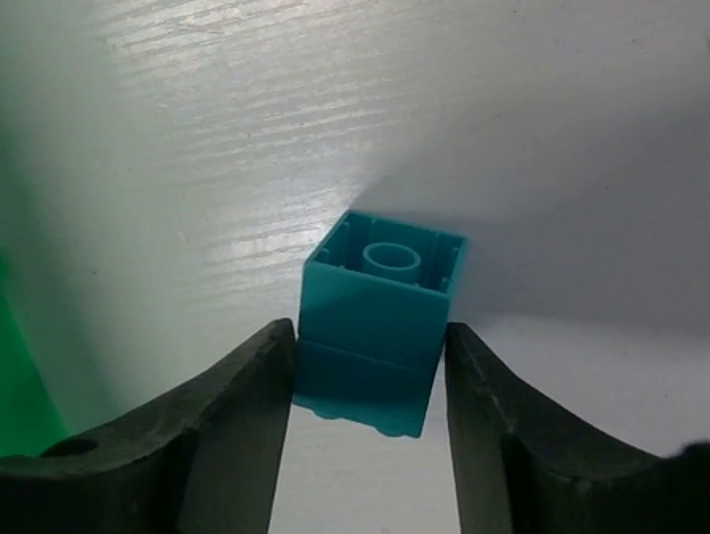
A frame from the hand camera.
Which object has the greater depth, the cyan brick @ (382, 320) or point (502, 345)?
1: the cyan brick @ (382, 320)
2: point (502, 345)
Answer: 2
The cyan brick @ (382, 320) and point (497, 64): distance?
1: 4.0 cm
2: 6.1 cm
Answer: 2
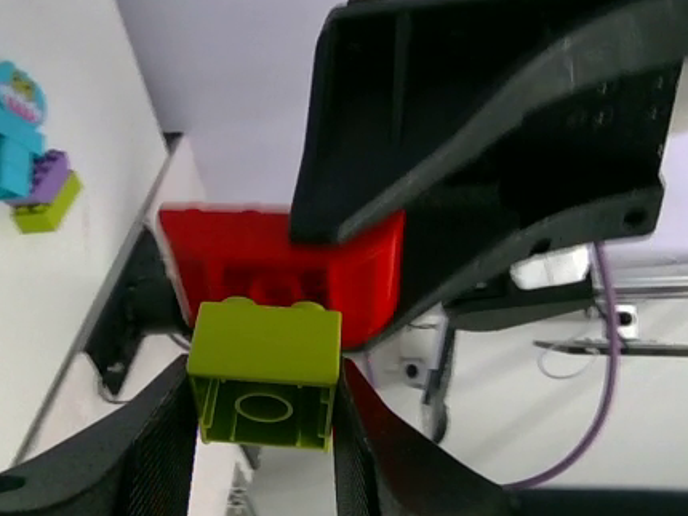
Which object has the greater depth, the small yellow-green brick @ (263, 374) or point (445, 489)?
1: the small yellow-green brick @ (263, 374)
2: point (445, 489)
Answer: 1
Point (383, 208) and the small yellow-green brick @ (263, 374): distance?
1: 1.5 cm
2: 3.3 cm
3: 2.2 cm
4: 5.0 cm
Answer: 4
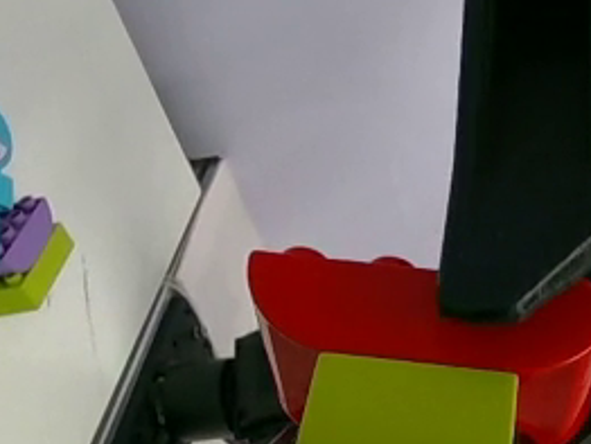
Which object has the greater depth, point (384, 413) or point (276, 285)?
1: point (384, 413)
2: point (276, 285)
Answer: 2
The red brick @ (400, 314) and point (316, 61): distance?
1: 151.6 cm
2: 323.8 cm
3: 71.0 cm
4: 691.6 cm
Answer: 3
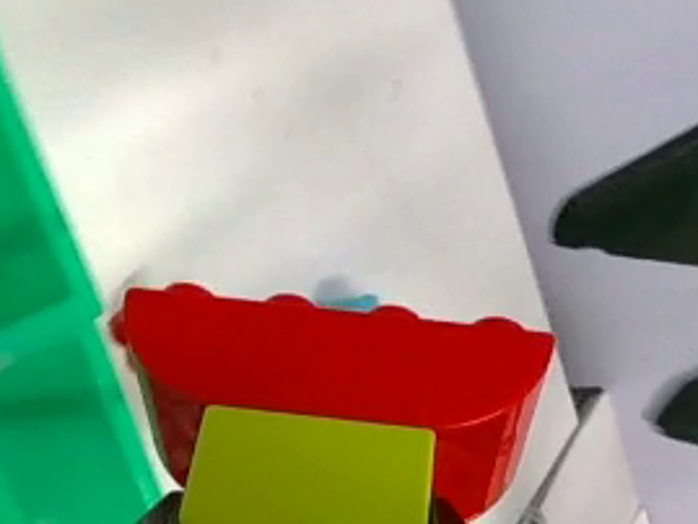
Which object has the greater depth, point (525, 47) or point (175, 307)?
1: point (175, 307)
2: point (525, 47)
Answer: 2
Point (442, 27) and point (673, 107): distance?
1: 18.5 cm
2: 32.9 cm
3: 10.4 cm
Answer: 1
